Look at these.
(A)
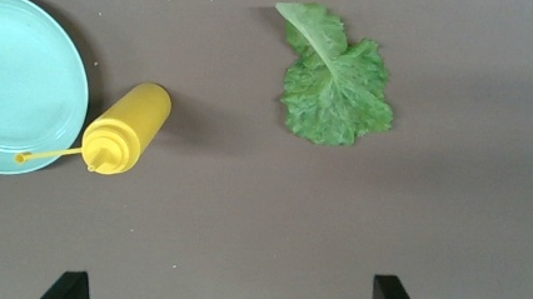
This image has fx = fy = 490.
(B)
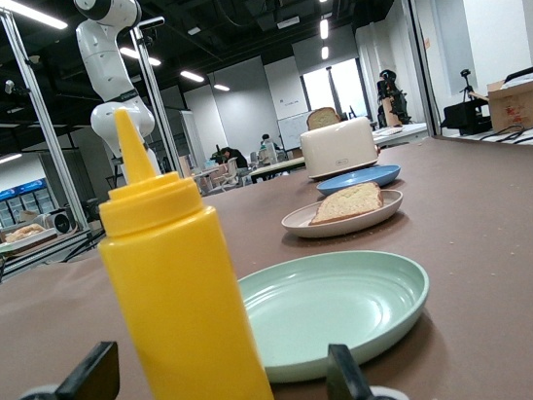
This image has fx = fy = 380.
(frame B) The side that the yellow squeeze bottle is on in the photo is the left.
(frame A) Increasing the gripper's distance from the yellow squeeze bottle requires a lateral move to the right.
